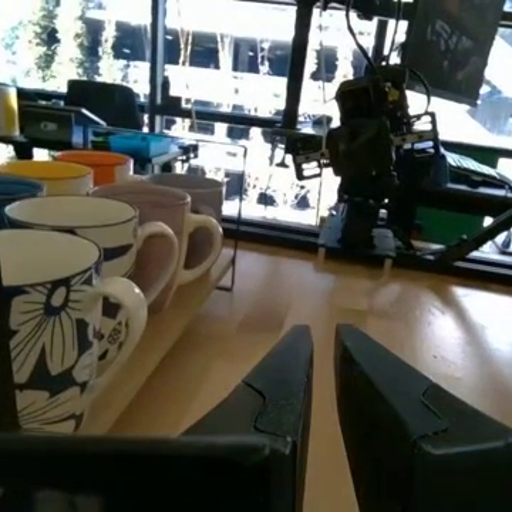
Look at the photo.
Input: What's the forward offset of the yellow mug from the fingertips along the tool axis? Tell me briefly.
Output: Roughly 327 millimeters.
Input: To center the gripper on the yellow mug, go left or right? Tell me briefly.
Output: Left, that's it.
